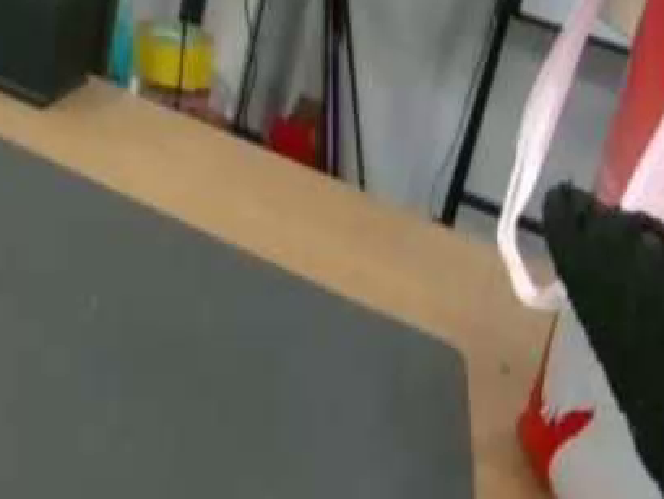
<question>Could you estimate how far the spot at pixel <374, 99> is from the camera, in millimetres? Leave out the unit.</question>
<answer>3234</answer>
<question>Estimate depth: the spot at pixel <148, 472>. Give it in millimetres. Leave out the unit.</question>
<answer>395</answer>
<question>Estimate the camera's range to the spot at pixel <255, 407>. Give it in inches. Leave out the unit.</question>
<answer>18.5</answer>
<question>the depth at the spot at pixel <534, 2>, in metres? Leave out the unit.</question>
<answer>2.841</answer>
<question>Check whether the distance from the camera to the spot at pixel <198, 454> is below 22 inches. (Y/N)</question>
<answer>Y</answer>
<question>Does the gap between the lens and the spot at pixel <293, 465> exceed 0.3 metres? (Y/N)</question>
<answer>Y</answer>
